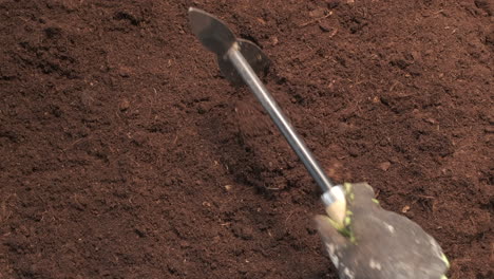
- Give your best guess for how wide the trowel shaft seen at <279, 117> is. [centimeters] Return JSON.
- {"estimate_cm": 1.4}
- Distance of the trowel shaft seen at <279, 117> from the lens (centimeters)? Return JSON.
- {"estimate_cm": 81.8}
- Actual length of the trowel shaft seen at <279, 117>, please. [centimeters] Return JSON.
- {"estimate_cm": 20.0}
